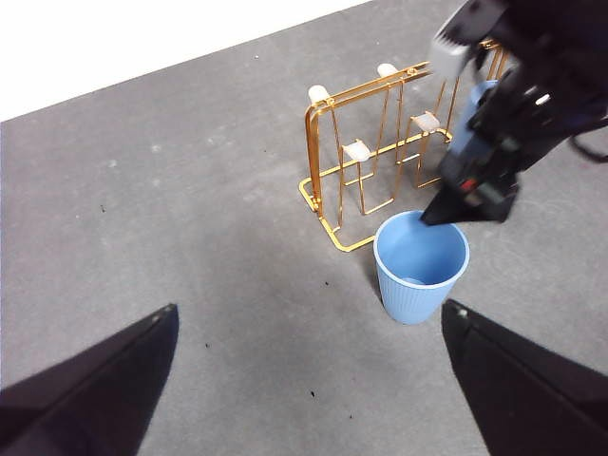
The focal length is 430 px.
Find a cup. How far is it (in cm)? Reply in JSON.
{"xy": [420, 266], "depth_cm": 46.4}
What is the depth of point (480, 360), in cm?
10.8
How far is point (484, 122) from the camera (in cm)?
35.3
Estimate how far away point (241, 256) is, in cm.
52.8
